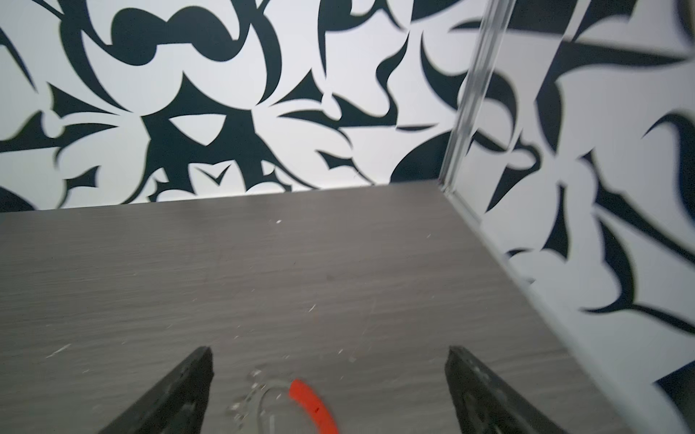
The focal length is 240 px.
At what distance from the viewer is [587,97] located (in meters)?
0.335

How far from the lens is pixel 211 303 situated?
373 millimetres

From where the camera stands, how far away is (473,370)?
3.07 inches

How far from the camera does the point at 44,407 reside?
276 mm

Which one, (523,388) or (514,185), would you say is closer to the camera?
(523,388)

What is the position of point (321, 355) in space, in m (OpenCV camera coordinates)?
(-0.013, 0.165, 0.314)

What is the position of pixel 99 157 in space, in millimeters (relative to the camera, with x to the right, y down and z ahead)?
(-524, -133, 551)

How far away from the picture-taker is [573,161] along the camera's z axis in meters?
0.358

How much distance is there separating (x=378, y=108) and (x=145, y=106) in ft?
1.622

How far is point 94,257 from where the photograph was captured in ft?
1.469

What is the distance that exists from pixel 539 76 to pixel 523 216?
0.222 metres

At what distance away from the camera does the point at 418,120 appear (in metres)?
0.576

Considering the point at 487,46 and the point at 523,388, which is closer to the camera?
the point at 523,388

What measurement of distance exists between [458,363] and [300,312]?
0.299 metres

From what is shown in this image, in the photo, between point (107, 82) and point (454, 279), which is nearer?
point (454, 279)

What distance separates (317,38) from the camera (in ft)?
1.530

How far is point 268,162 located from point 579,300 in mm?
627

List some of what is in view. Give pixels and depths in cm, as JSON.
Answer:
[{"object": "red sleeve", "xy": [312, 403], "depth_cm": 27.5}]
